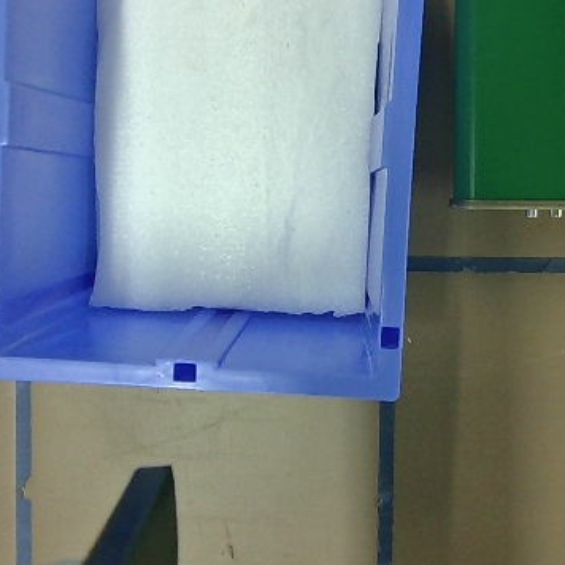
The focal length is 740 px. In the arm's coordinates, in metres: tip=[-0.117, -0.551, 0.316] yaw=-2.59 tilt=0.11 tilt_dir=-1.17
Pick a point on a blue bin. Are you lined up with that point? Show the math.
Blue bin: at (38, 330)
Spot straight below the gripper: (355, 311)
Error right in the image: about -0.166 m
Error up in the image: about 0.003 m
Image right, in the arm's axes = (cos(yaw), sin(yaw)) = (cos(-2.59), sin(-2.59)) = (-0.852, -0.524)
Image up, in the arm's axes = (-sin(yaw), cos(yaw)) = (0.524, -0.852)
Move = error right * image right + error up * image up = -0.166 * (-0.852, -0.524) + 0.003 * (0.524, -0.852) = (0.143, 0.084) m
Goal = tip + move = (-0.117, -0.551) + (0.143, 0.084) = (0.026, -0.467) m
Length of the move = sqrt(0.143^2 + 0.084^2) = 0.166 m
Lined up (within 0.02 m)? 0.166 >= 0.02, so no
